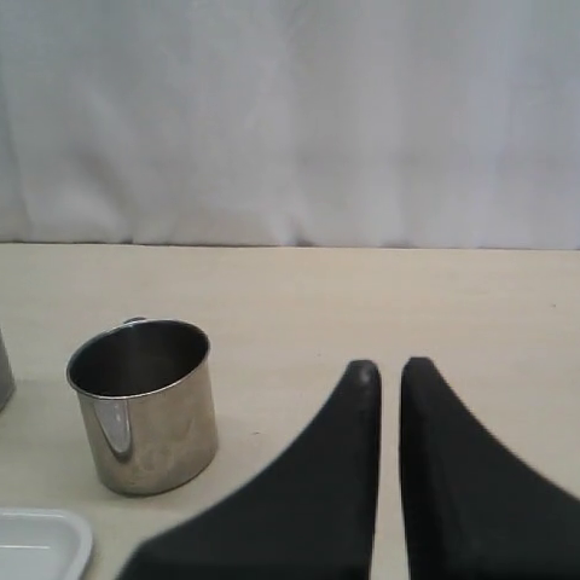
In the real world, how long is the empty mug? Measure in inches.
around 4 in

